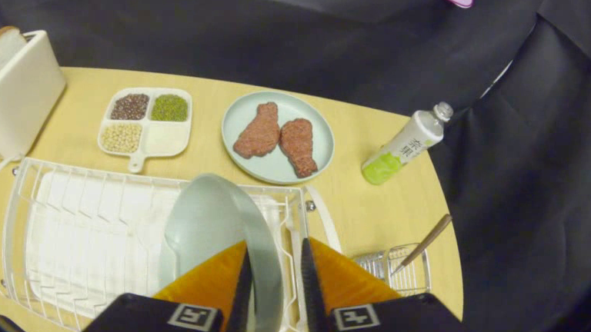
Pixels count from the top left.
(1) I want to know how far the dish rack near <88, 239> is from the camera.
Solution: 23.2 centimetres
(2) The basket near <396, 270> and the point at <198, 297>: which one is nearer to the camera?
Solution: The point at <198, 297>
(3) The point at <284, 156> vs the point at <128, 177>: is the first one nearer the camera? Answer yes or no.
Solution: No
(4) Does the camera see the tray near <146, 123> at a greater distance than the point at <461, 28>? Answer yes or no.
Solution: No
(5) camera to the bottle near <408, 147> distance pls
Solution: 36.1 centimetres
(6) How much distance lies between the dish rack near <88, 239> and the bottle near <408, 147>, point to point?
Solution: 49.6 centimetres
